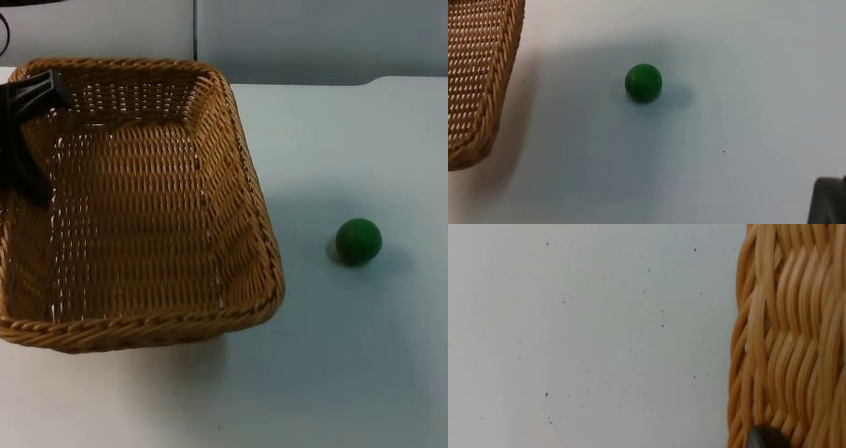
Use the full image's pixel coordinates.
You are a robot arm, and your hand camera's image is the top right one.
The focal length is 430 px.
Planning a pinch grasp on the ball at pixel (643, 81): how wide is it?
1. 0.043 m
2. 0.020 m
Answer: 1
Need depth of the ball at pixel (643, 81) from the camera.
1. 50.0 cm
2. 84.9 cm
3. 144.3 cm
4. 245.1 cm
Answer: 1
